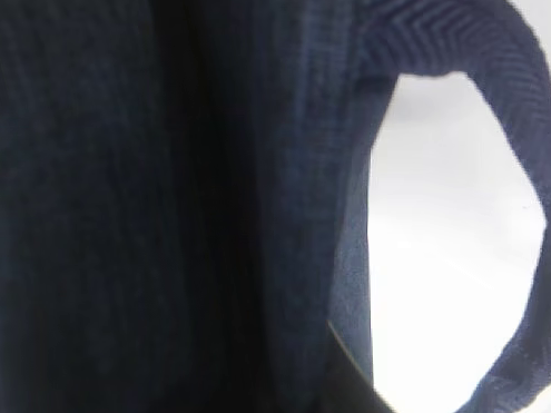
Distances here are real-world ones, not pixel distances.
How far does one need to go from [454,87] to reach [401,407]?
18.3cm

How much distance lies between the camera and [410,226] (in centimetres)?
27.8

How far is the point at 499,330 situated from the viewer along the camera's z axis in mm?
297

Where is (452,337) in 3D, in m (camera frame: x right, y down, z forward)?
(0.097, 0.072, 0.299)

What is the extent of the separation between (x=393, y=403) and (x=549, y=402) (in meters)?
0.088

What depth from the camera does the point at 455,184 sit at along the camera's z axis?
270 mm

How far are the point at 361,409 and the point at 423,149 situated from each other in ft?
0.660

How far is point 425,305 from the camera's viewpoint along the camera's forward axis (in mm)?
293

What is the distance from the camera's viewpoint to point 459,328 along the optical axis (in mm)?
298

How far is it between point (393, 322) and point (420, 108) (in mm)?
116

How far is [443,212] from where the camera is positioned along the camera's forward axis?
275mm

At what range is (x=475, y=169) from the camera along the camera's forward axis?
0.877 feet

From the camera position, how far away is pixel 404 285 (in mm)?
290

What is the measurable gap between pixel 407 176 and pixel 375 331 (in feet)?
0.292

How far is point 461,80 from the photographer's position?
0.831ft

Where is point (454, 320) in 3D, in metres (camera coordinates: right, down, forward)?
(0.097, 0.061, 0.296)

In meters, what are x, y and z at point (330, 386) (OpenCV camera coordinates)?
(0.009, 0.029, 0.087)
